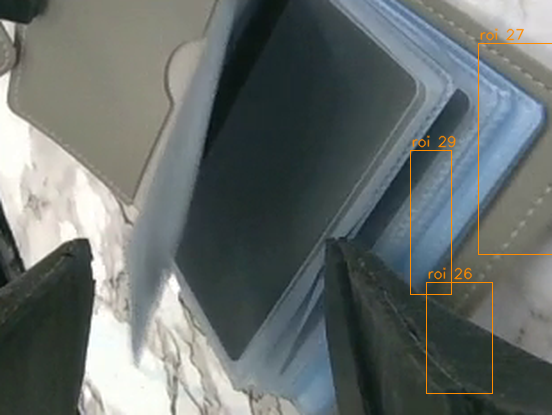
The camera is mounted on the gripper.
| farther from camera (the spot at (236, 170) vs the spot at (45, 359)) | The spot at (236, 170) |
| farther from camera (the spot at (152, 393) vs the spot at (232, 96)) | The spot at (152, 393) |
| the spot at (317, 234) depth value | 6.2 inches |
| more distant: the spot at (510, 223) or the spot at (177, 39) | The spot at (177, 39) |
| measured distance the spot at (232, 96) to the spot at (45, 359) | 3.3 inches |
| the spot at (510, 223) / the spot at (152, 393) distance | 5.5 inches |
